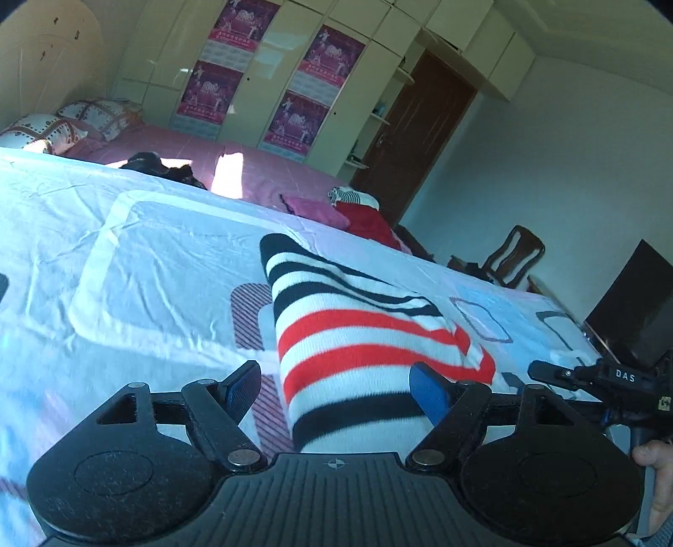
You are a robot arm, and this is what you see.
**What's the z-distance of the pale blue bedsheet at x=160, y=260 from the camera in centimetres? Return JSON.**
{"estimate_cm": 27}

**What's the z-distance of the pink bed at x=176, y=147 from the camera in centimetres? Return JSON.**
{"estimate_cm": 140}

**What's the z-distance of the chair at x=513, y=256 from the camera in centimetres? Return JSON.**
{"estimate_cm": 246}

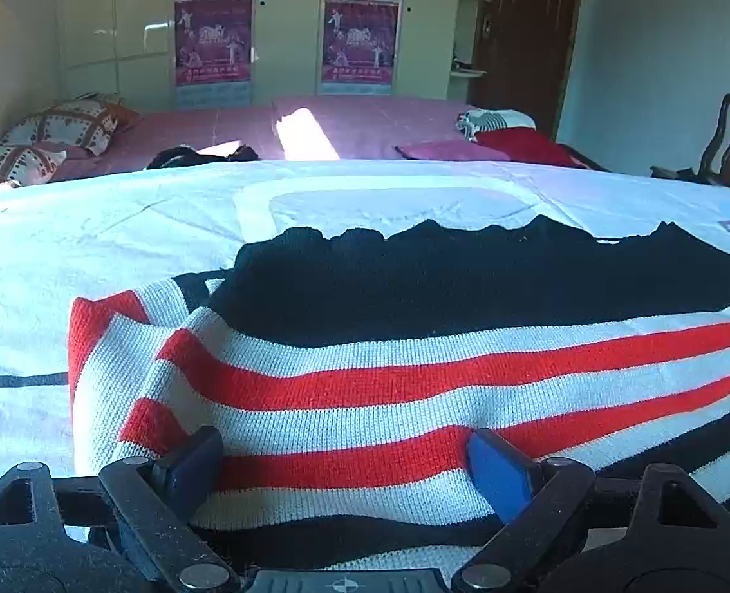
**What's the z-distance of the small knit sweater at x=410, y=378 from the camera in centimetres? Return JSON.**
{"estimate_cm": 18}

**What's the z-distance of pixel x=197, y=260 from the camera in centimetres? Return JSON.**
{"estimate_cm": 28}

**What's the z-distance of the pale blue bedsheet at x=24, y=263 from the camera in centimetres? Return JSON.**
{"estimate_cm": 26}

